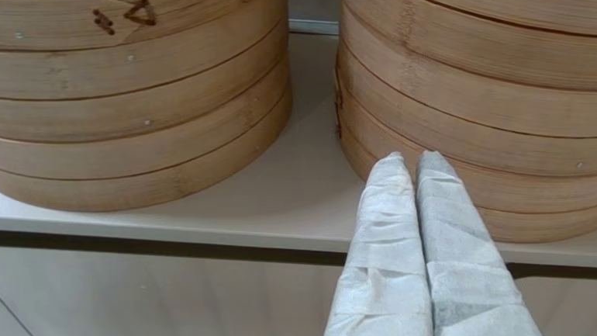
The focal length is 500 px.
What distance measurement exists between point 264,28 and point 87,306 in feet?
0.864

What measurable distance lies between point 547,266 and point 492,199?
0.079 meters

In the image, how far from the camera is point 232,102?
35.4 cm

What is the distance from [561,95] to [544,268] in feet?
0.463

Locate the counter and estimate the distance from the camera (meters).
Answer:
[101,221], 0.359 meters

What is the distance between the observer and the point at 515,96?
0.244 metres

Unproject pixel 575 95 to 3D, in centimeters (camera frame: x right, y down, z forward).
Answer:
(13.9, -3.7, 23.5)

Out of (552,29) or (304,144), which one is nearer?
(552,29)

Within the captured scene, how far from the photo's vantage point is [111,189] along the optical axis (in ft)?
1.158

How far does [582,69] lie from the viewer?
0.742 feet

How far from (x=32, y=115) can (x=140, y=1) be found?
98 mm

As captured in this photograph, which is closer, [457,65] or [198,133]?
[457,65]

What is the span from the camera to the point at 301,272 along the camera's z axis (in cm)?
34.9

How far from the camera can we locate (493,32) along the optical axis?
0.231 m

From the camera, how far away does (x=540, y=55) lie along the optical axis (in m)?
0.227

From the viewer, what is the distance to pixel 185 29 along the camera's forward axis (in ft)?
0.983

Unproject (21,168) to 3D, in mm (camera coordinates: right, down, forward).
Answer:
(-176, 1, 348)
